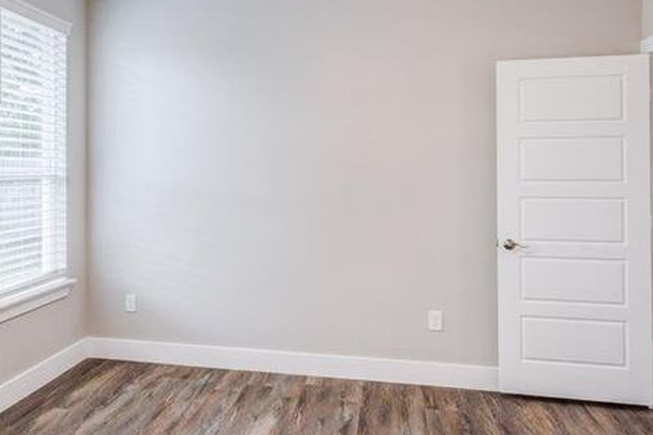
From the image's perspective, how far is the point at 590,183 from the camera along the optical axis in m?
3.85

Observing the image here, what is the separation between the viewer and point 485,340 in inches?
163

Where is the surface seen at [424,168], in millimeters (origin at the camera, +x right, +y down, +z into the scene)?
(604, -329, 4090)

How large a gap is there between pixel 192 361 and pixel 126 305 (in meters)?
0.62

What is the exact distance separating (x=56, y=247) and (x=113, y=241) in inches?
18.6

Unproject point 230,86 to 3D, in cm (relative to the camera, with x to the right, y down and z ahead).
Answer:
(-68, -92, 415)

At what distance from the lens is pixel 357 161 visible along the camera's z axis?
4.12 meters

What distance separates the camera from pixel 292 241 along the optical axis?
4.21 metres

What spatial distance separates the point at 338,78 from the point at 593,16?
1566 millimetres

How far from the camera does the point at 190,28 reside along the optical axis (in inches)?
163

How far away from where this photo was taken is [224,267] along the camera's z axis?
14.0 feet

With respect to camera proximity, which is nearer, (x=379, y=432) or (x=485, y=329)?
(x=379, y=432)

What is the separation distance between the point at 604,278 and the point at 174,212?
2.71 m

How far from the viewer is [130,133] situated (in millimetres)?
4250

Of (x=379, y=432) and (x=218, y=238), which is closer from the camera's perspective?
(x=379, y=432)

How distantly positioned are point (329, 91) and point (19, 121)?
6.56 ft

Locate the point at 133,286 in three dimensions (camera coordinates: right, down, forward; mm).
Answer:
(-1411, 502, 4332)

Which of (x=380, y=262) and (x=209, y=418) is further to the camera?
(x=380, y=262)

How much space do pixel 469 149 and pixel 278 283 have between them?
153cm

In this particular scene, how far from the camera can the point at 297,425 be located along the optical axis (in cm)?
340

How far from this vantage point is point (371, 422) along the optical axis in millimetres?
3509
